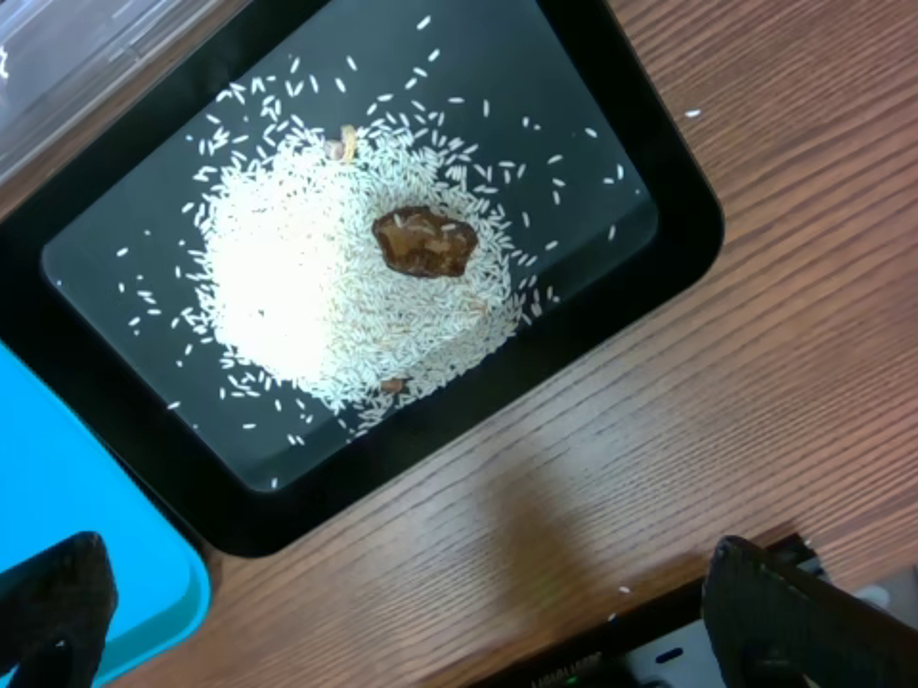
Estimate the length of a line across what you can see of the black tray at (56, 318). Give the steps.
Real size ≈ 27.7 cm
Opposite edges: (70, 404), (626, 42)
Apparent size = sqrt((626 - 70)^2 + (404 - 42)^2) = 663 px
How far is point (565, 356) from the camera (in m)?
0.279
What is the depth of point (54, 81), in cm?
25.3
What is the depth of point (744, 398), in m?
0.319
